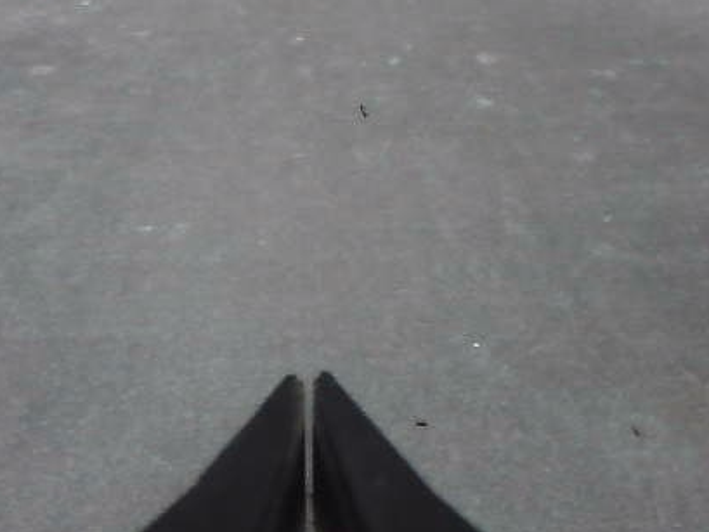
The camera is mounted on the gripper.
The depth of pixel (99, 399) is 11.1 inches.
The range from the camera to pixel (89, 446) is 10.4 inches.
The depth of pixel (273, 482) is 3.5 inches.
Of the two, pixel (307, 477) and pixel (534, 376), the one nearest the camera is pixel (307, 477).
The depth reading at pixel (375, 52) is 21.8 inches.
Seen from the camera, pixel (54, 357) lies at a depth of 11.7 inches.
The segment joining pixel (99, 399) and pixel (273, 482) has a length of 8.3 inches.
